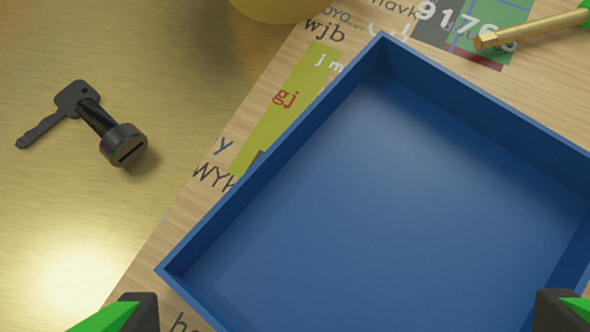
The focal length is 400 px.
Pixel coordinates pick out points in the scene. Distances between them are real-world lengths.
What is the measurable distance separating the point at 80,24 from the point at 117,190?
0.405 feet

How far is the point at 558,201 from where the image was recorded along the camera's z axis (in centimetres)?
20.5

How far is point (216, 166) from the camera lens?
21.9cm

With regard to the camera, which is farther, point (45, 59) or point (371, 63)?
point (45, 59)

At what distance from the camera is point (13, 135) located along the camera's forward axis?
23.0 cm

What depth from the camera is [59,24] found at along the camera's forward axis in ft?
0.862

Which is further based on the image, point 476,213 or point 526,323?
point 476,213

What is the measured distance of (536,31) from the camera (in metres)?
0.239

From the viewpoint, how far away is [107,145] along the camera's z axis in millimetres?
202

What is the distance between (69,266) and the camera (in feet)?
0.653

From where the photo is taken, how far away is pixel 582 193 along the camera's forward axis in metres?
0.203

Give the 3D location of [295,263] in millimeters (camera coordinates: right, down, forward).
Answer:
(0, 47, 194)

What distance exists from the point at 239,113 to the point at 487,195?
0.140 m

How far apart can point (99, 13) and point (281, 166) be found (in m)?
0.167

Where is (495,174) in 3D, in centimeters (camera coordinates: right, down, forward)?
(10.5, 0.5, 21.1)

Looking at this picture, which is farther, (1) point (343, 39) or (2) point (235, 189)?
(1) point (343, 39)

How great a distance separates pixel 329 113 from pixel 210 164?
0.071m
